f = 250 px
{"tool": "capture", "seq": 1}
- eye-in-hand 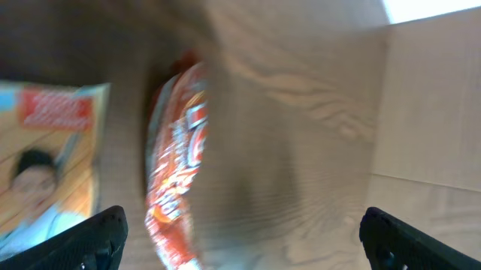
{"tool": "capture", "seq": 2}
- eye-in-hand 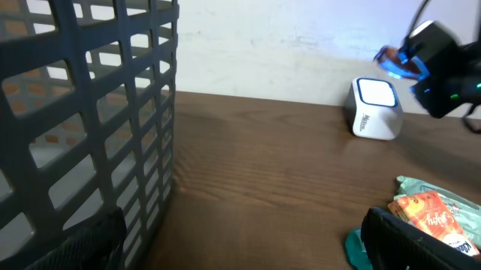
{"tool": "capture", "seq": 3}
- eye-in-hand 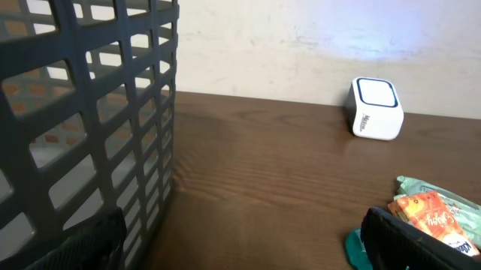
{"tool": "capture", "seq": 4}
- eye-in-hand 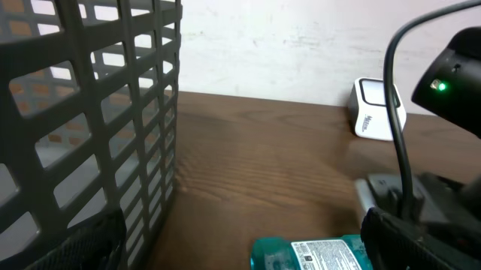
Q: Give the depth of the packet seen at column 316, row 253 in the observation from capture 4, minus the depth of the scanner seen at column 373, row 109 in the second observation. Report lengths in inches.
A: -9.1 in.
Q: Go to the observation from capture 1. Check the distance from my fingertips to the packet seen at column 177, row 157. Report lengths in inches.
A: Roughly 2.8 in.
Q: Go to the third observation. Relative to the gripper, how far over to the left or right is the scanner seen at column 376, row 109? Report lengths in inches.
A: Right: 9.7 in.
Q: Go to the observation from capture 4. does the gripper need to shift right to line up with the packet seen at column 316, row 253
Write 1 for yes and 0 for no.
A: 1
